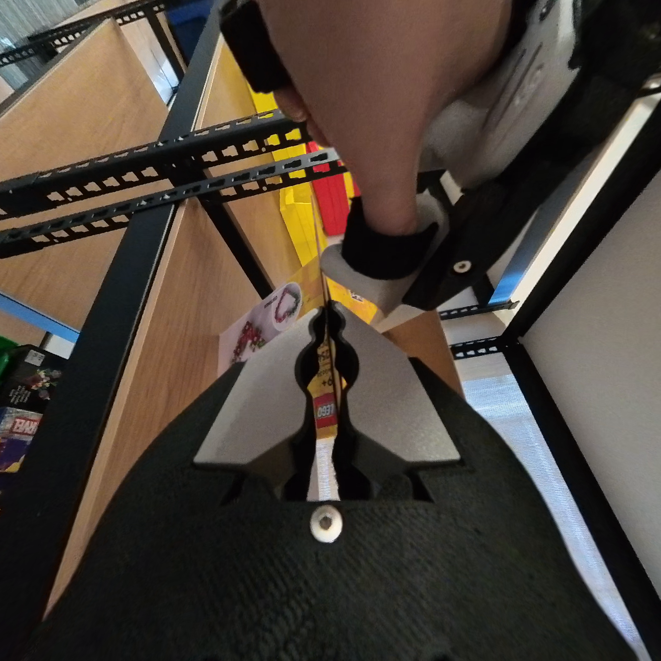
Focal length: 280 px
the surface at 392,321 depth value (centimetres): 15.6
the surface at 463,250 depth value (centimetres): 9.6
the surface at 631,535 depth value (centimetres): 51.6
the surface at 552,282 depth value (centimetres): 56.2
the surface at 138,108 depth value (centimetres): 108.7
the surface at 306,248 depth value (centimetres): 96.8
